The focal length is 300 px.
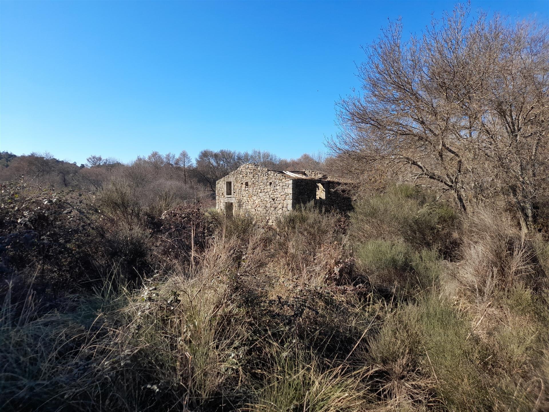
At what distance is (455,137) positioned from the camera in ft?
28.0

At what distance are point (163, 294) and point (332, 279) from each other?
2.53m

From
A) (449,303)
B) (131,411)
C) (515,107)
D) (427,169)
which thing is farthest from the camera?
(427,169)

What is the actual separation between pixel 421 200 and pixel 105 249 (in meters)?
9.60

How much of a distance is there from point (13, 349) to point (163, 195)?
9113mm

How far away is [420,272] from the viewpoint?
5.34 metres

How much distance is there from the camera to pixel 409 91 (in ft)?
29.6

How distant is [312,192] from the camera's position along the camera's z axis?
1655 centimetres

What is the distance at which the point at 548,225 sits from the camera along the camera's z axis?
6980 millimetres

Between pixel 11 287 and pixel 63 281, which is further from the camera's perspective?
pixel 63 281

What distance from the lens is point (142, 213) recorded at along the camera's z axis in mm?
8992

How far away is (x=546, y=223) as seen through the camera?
276 inches

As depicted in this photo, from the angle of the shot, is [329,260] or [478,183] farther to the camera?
[478,183]

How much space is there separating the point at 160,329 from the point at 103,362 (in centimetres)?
62

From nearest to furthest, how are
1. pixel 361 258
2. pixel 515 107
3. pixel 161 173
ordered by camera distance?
pixel 361 258, pixel 515 107, pixel 161 173

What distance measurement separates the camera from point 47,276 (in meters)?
3.79

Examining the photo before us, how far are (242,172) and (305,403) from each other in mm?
16618

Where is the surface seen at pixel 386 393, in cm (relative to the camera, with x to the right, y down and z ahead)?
(103, 173, 281)

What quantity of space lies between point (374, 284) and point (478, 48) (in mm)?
7073

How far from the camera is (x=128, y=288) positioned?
4.08 m

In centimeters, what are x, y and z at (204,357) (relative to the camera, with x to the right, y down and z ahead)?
(-57, 123, 247)

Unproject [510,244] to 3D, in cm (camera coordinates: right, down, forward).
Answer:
(361, 58, 464)

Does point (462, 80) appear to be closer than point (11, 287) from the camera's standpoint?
No
